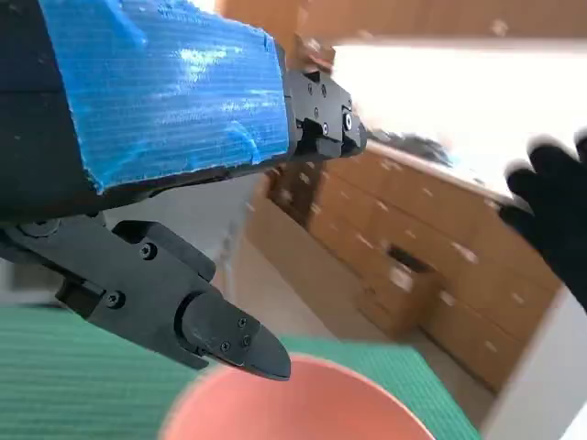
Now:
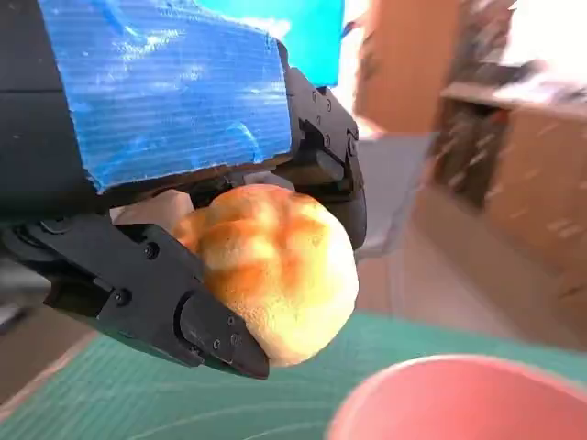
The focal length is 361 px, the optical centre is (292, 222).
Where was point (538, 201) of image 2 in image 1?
[349, 215]
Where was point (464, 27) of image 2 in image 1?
[298, 58]
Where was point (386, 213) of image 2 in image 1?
[225, 224]
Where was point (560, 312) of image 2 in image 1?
[362, 306]
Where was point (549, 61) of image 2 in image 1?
[359, 103]
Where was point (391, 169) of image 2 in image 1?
[230, 183]
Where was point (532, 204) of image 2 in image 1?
[345, 218]
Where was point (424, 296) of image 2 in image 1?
[257, 300]
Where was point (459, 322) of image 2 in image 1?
[287, 321]
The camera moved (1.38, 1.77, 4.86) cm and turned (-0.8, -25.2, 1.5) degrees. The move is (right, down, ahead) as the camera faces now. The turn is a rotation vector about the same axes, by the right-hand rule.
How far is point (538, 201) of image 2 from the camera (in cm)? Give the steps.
Same point in image 1: (349, 215)
Lens distortion: small
Without the rotation = (349, 215) rotated by (0.8, 25.2, -1.5) degrees = (537, 204)
Shift in y = 204 - 201 = 3 px, too small to triangulate
Depth by eye: about 199.3 cm
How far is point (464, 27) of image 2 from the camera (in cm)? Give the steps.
Same point in image 1: (298, 58)
Lens distortion: small
Without the rotation = (298, 58) rotated by (0.8, 25.2, -1.5) degrees = (465, 31)
Shift in y = 31 - 27 = 4 px, too small to triangulate
Depth by eye: about 281.3 cm
